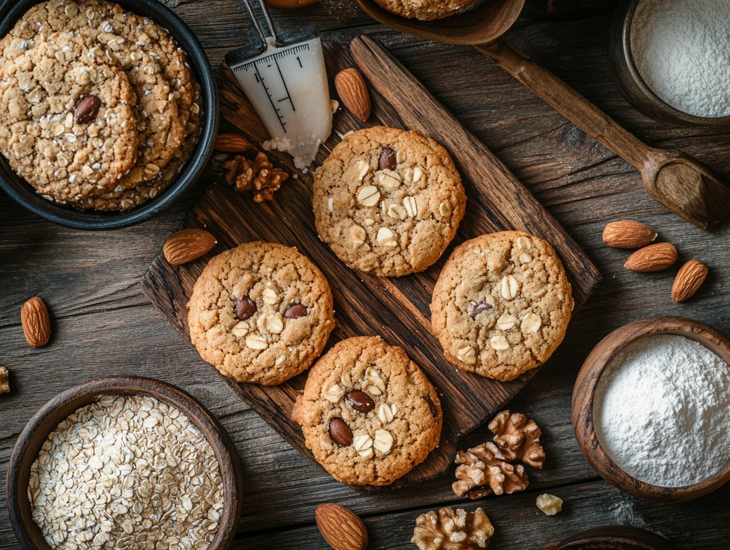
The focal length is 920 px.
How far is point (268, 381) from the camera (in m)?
0.420
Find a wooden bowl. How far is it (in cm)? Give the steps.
Location: (89, 396)
Opposite edges: (10, 457), (233, 446)
Span in pixels = sqrt((233 - 10)^2 + (457 - 446)^2) = 223 px
Actual span ≈ 9.7 cm
Depth = focal length * actual span / span in pixels = 920 * 9.7 / 223 = 40.0 cm
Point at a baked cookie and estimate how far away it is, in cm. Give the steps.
Location: (500, 304)
Opposite edges: (470, 371), (532, 235)
Span in pixels = sqrt((532 - 470)^2 + (371 - 235)^2) = 149 px
Actual span ≈ 6.8 cm
Depth = focal length * actual span / span in pixels = 920 * 6.8 / 149 = 42.0 cm
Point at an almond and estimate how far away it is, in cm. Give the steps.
Location: (628, 234)
Opposite edges: (603, 233), (655, 234)
Span in pixels = sqrt((655 - 603)^2 + (234 - 233)^2) = 52 px
Actual span ≈ 2.5 cm
Depth = focal length * actual span / span in pixels = 920 * 2.5 / 52 = 44.2 cm
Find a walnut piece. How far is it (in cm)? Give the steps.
Location: (486, 473)
Opposite edges: (456, 470), (526, 477)
Span in pixels = sqrt((526 - 456)^2 + (477 - 470)^2) = 70 px
Actual span ≈ 3.3 cm
Depth = focal length * actual span / span in pixels = 920 * 3.3 / 70 = 43.4 cm
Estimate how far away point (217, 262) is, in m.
0.418
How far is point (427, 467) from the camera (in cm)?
42.7
